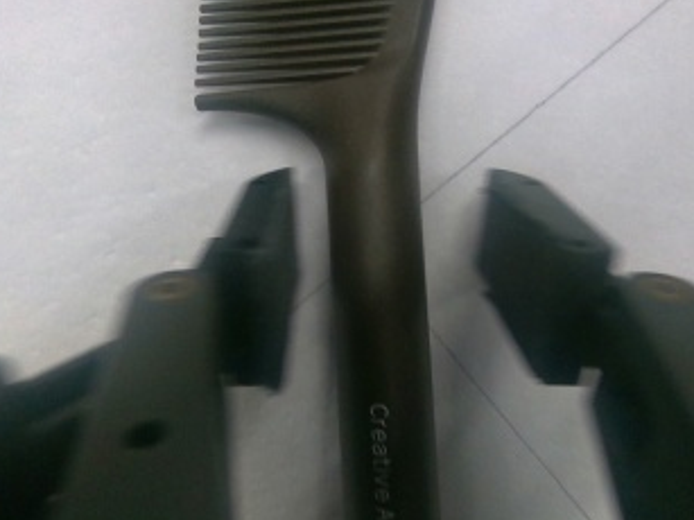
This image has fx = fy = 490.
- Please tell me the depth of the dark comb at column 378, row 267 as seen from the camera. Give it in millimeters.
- 92 millimeters.
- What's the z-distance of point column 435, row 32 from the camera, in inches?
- 4.2 inches.
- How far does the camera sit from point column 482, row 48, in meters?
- 0.107 meters.
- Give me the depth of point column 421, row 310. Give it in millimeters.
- 90 millimeters.
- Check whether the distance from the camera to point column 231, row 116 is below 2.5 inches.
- No.
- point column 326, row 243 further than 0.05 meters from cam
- Yes.
